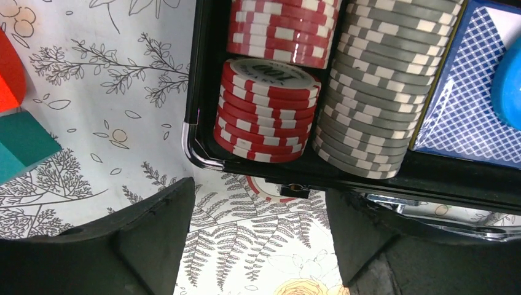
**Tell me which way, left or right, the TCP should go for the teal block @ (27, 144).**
left

